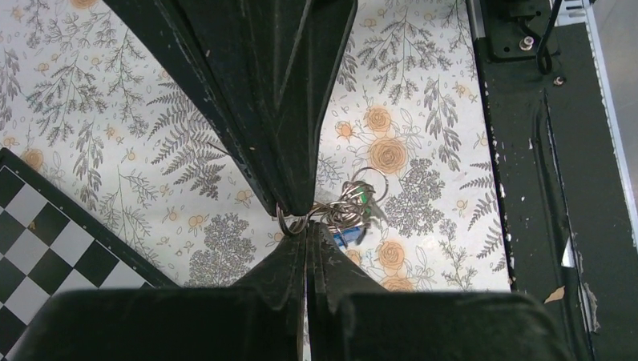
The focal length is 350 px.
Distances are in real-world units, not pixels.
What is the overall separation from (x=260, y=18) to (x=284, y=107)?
0.082 ft

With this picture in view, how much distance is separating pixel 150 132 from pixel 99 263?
0.501 ft

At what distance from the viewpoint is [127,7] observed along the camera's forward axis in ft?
0.27

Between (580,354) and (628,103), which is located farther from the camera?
(628,103)

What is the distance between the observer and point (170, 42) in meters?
0.09

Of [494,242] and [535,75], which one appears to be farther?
[535,75]

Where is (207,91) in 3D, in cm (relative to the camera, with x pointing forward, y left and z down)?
(9.1, 2.9, -2.3)

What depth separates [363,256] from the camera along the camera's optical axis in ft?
1.17

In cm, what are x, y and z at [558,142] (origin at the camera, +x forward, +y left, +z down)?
(36.1, -25.2, -4.0)

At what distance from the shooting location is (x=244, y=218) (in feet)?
1.22

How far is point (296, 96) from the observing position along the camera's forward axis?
108 mm

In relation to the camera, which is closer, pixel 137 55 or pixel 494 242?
pixel 494 242

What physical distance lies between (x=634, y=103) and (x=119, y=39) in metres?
0.59

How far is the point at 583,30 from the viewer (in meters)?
0.38

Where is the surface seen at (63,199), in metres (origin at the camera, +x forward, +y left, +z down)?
(0.368, 0.277, 0.021)

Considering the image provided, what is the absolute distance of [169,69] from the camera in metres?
0.09

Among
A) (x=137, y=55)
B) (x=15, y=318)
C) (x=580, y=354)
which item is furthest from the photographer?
(x=137, y=55)

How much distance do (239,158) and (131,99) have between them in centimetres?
37.3

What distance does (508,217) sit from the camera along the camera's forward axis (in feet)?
1.16

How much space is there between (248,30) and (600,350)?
0.42 metres

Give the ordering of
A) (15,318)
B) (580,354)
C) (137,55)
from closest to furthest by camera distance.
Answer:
1. (580,354)
2. (15,318)
3. (137,55)

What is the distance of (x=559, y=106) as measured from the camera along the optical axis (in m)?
0.37

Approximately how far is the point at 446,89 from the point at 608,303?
26.5 cm
